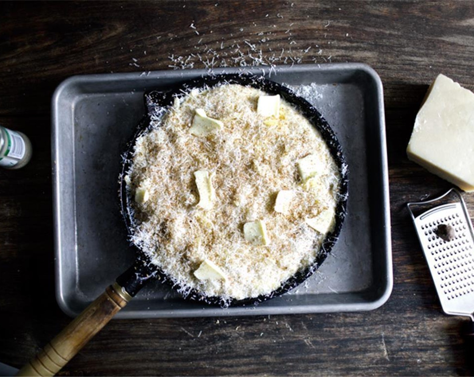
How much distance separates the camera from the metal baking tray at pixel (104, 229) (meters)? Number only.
0.743
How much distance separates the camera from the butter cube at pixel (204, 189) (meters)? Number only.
0.672
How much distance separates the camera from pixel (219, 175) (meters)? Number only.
0.676
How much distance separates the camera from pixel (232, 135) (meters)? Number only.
0.679
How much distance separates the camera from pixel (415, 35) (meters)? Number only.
0.757
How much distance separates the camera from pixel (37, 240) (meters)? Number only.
0.753
